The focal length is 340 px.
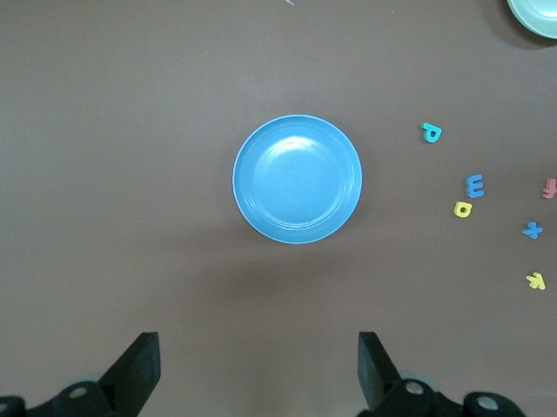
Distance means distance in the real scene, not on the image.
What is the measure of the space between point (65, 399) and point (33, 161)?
1.759ft

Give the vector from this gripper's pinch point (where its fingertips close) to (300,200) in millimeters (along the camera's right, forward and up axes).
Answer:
(41, 373, 81)

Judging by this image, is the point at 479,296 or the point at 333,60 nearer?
the point at 333,60

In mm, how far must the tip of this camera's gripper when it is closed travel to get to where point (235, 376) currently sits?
491

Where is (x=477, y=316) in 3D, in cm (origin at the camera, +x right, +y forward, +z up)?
(34.9, 59.6, -18.6)

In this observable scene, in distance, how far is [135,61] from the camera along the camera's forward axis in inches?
19.47

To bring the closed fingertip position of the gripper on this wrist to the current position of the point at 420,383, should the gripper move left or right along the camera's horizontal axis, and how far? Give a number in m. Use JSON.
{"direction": "right", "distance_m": 0.054}

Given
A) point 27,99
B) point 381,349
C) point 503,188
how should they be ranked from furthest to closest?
1. point 503,188
2. point 27,99
3. point 381,349

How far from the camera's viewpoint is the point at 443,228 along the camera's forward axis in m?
0.564

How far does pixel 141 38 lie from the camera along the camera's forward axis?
0.490m

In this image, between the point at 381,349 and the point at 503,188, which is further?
the point at 503,188

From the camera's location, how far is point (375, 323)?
0.588 metres

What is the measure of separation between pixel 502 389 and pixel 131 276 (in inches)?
27.59

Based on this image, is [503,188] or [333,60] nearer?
[333,60]

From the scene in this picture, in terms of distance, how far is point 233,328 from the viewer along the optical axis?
0.577m

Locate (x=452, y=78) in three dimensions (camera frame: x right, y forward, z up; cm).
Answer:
(26.7, 52.1, 20.9)

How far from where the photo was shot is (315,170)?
1.741 ft

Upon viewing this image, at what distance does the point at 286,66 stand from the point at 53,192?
1.347 ft

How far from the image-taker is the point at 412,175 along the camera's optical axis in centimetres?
54.5

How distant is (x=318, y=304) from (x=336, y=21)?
1.477ft

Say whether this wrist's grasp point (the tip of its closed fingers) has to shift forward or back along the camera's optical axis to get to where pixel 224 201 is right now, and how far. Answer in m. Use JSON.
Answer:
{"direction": "forward", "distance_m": 0.374}

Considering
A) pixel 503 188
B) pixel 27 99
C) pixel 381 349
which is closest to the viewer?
pixel 381 349

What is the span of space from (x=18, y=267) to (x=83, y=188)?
172 mm

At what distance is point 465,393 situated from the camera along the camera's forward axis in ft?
2.043

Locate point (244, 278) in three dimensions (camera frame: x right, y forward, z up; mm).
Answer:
(-60, 562, -110)

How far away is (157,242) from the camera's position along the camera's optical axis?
0.544 metres

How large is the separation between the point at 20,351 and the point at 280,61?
0.642 m
